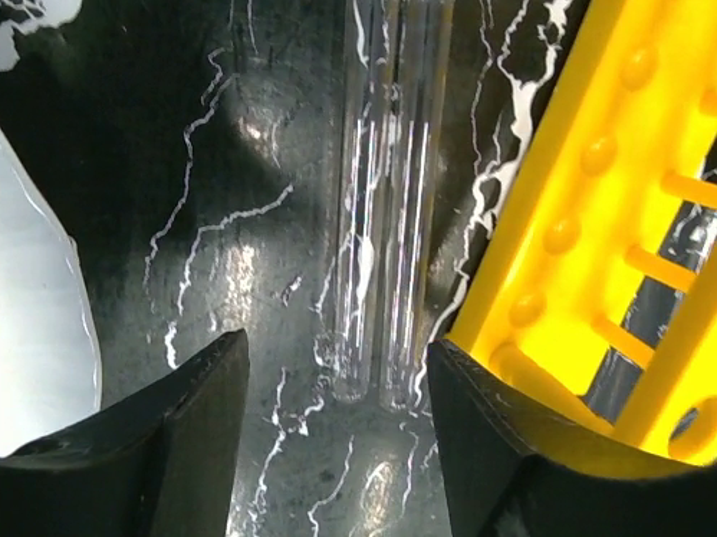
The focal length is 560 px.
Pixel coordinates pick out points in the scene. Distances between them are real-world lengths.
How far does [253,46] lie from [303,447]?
0.493ft

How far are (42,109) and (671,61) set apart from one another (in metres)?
0.205

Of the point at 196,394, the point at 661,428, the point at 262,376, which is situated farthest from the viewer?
the point at 262,376

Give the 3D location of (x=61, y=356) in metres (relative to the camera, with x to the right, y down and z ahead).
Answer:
(-0.070, 0.021, 0.130)

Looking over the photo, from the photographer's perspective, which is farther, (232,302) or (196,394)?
(232,302)

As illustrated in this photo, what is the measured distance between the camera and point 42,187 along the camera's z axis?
15.2cm

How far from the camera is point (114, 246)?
0.166m

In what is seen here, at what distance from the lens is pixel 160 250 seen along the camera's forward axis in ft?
0.563

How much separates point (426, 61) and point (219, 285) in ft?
0.324

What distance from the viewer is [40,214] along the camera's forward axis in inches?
4.55

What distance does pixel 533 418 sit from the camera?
90 mm

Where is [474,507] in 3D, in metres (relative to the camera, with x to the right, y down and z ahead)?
(0.021, 0.043, 0.099)

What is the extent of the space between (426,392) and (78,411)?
0.142 meters

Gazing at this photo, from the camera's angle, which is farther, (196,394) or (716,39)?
(716,39)

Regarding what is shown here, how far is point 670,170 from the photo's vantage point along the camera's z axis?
221mm

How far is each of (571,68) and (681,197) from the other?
70 mm

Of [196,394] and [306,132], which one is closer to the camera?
[196,394]

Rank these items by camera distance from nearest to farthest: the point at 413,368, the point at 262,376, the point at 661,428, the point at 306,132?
the point at 661,428
the point at 306,132
the point at 262,376
the point at 413,368

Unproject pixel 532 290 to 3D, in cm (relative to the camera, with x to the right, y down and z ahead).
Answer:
(6.7, 0.9, 21.8)

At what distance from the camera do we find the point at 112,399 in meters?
0.185

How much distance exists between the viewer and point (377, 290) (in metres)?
0.208

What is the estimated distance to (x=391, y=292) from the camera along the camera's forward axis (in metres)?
0.211

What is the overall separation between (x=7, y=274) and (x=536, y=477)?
0.114 metres
